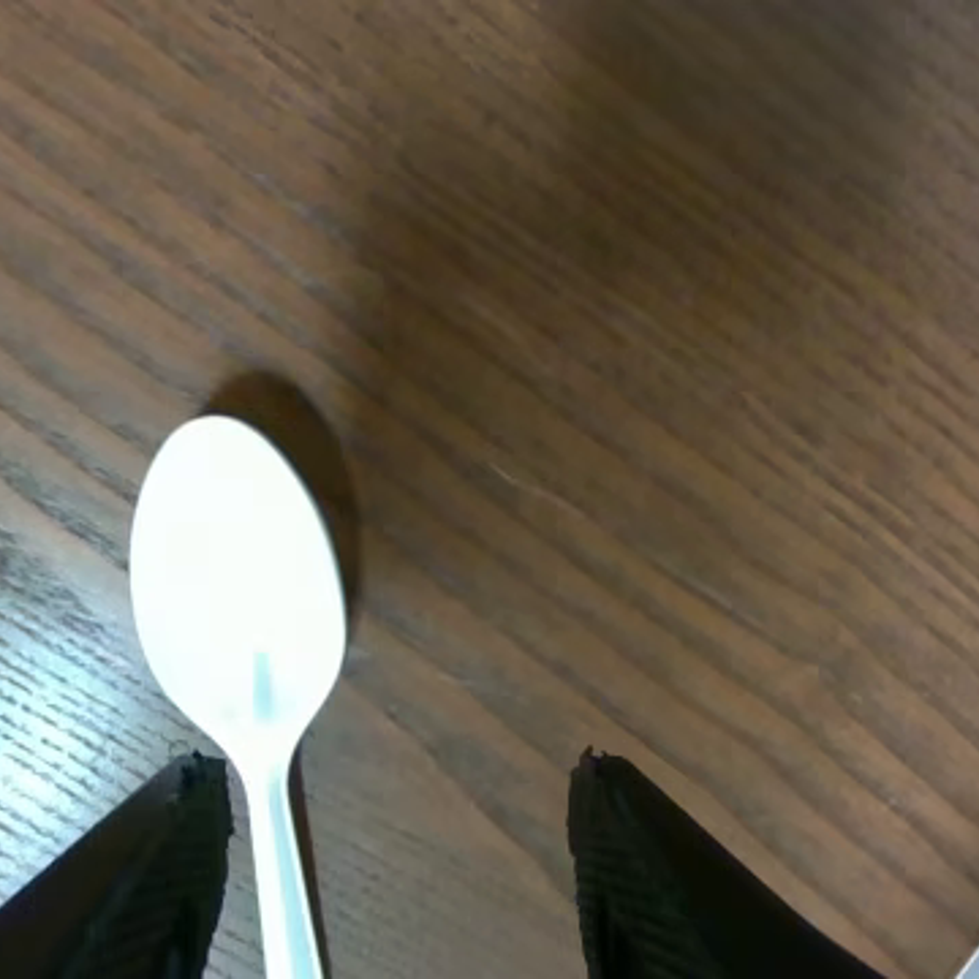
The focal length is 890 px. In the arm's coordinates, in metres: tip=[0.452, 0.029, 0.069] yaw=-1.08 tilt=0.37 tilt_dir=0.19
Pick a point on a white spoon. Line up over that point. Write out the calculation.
White spoon: at (235, 572)
Going straight down, the gripper lands at: (342, 633)
Gap right in the picture ≈ -0.020 m
Gap up in the picture ≈ 0.012 m
Picture right, in the arm's axes = (cos(yaw), sin(yaw)) = (cos(-1.08), sin(-1.08)) = (0.471, -0.882)
Picture up, in the arm's axes = (-sin(yaw), cos(yaw)) = (0.882, 0.471)
Move = gap right × picture right + gap up × picture up = -0.020 × (0.471, -0.882) + 0.012 × (0.882, 0.471) = (0.001, 0.023) m
Target = tip + move = (0.452, 0.029) + (0.001, 0.023) = (0.453, 0.052) m
Distance to move = √(0.001² + 0.023²) = 0.023 m
Lined up to begin with (within 0.02 m)? 0.023 ≥ 0.02, so no
